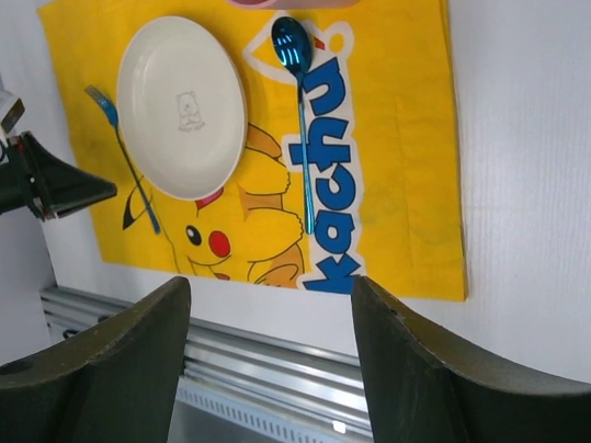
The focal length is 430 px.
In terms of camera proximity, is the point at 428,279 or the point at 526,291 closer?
the point at 526,291

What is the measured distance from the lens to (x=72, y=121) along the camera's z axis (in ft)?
2.033

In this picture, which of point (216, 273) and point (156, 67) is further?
point (216, 273)

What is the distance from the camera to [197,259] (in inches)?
21.98

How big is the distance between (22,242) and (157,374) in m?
0.862

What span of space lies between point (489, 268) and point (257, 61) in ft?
0.950

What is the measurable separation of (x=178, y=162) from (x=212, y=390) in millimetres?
335

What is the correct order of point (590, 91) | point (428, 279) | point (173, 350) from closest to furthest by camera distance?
point (173, 350) < point (590, 91) < point (428, 279)

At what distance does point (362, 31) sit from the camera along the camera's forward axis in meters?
0.365

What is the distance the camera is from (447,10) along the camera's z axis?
330 millimetres

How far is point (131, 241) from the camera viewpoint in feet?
2.056

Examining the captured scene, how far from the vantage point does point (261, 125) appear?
446 millimetres

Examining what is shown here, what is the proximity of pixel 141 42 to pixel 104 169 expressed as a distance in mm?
210

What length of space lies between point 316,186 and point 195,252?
0.684 feet

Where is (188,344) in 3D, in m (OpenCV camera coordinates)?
(-0.158, 0.181, 0.624)

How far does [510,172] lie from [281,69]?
225 millimetres

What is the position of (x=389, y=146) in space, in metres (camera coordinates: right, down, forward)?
(0.083, -0.066, 0.381)

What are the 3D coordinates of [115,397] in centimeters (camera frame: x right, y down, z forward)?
(-3.3, 3.2, 7.7)

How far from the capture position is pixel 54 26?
1.909ft

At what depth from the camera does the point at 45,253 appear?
84.9cm

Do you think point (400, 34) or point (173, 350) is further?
point (400, 34)

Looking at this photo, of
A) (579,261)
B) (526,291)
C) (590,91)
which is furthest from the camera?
(526,291)

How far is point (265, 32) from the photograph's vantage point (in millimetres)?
413
